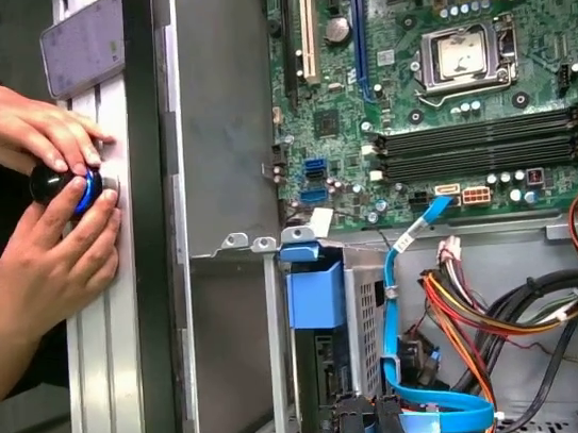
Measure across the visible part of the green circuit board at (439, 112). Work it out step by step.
Physical span: about 21.5 cm
Edge pixels: (273, 112), (549, 112)
Span in the image = 549 - 273 = 276 px
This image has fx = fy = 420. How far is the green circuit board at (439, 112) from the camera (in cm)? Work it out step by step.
Depth = focal length * physical span / span in the image = 420 * 21.5 / 276 = 32.7 cm
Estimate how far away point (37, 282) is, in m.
0.405
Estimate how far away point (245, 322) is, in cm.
30.3
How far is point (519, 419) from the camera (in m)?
0.284
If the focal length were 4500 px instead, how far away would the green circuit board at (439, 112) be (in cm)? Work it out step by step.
Depth = focal length * physical span / span in the image = 4500 * 21.5 / 276 = 350.5 cm
